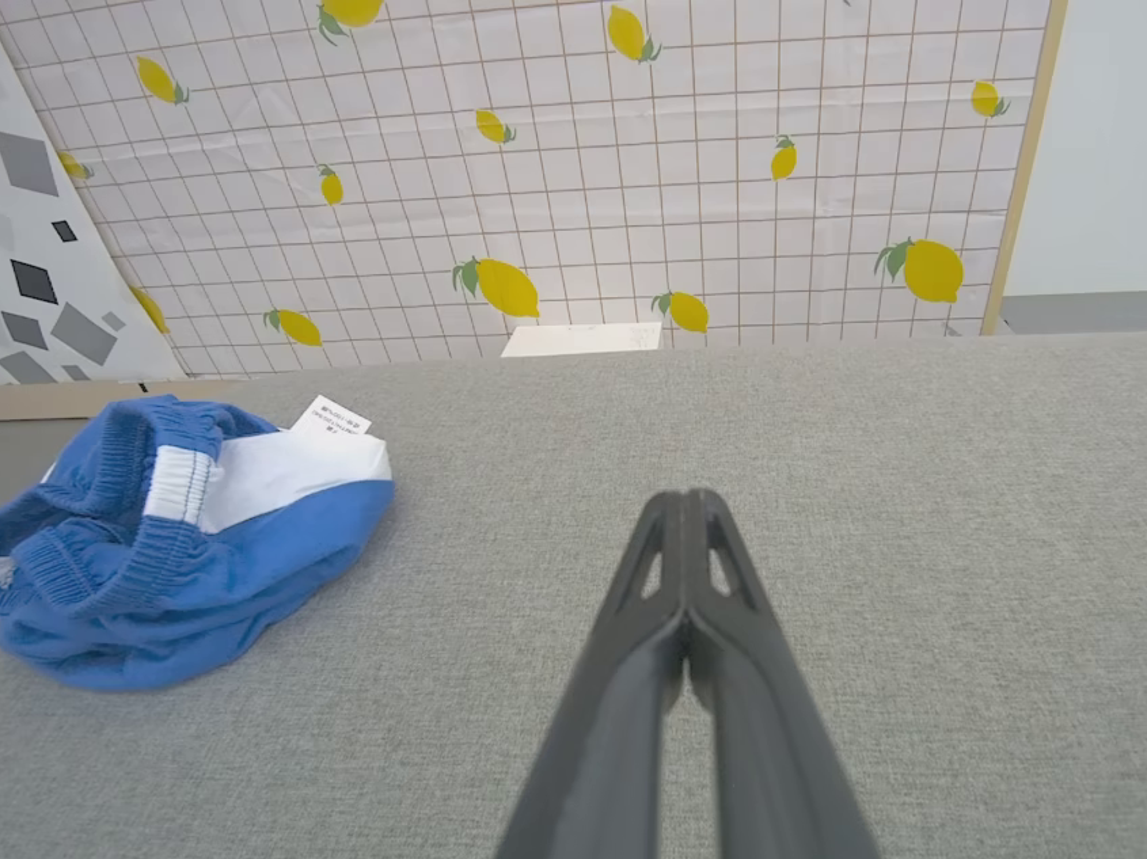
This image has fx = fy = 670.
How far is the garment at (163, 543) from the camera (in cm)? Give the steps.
True size ≈ 13.5 cm
Opposite edges: (30, 662), (290, 431)
Size in the image = √((290 − 30)² + (662 − 431)²) = 348 px
Distance from the camera = focal length × true size ÷ size in the image = 670 × 13.5 ÷ 348 = 26.0 cm
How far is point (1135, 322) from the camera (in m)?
1.090
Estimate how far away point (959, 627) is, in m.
0.244
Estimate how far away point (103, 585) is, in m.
0.240
